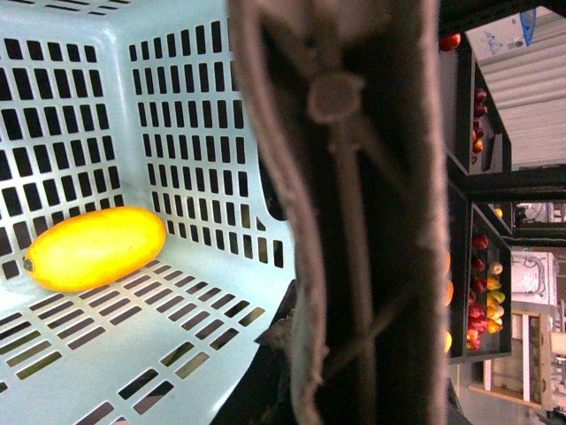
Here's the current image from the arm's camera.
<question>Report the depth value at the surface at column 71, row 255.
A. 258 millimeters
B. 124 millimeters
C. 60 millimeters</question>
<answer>A.</answer>
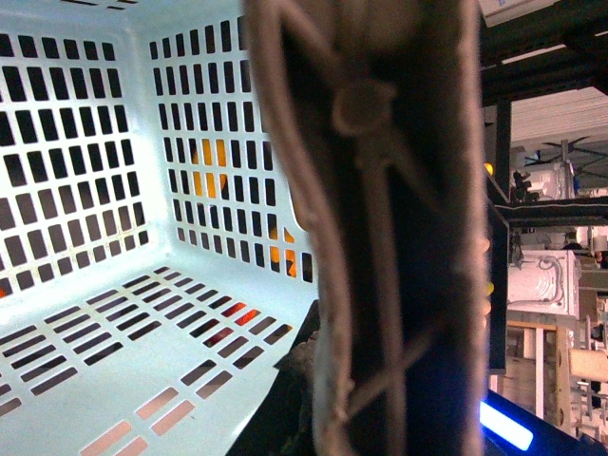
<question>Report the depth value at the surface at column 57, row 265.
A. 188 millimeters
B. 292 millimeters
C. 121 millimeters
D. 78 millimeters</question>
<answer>B.</answer>
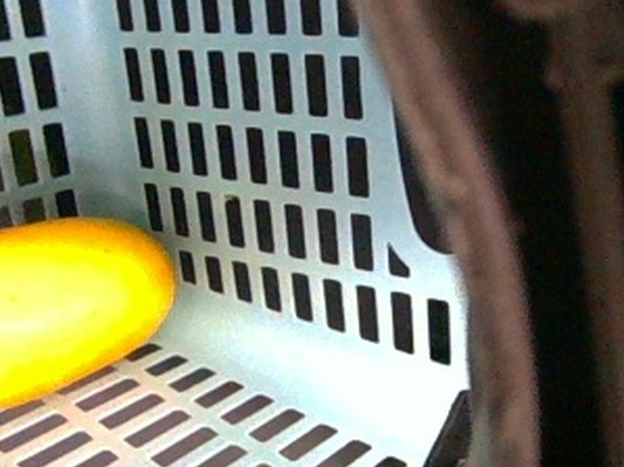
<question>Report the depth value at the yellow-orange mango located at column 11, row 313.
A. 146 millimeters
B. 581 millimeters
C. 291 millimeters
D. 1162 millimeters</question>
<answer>C.</answer>
